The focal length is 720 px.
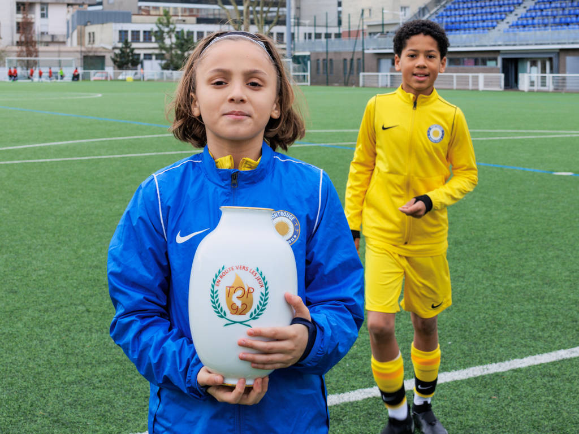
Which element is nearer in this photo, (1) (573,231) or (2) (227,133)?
(2) (227,133)

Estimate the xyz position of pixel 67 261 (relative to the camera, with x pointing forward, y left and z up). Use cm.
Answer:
(571, 175, -35)

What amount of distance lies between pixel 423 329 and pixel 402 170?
764 mm

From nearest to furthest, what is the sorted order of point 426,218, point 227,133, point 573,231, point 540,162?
point 227,133, point 426,218, point 573,231, point 540,162

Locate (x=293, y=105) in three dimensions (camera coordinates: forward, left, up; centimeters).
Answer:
(207, -1, 32)

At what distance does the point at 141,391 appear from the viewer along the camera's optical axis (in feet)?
11.6

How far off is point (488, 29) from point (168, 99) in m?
46.2

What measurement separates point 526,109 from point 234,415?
22.7 meters

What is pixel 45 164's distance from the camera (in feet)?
35.1

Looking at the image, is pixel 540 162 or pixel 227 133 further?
pixel 540 162

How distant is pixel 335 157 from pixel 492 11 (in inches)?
1540

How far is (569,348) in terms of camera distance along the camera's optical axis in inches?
161

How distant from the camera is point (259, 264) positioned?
4.82ft

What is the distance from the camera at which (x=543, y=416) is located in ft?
10.9

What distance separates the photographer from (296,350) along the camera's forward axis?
1.56 metres

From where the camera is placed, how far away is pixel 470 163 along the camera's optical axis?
345cm

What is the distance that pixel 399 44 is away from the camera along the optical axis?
358 cm

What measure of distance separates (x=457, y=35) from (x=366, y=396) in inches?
1692

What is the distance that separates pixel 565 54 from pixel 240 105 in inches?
1562

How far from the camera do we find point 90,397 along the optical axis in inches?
138

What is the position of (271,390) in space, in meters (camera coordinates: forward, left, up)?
(1.81, 0.05, -0.43)

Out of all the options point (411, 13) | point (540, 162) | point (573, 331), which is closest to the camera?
point (573, 331)

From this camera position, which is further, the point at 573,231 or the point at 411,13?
the point at 411,13
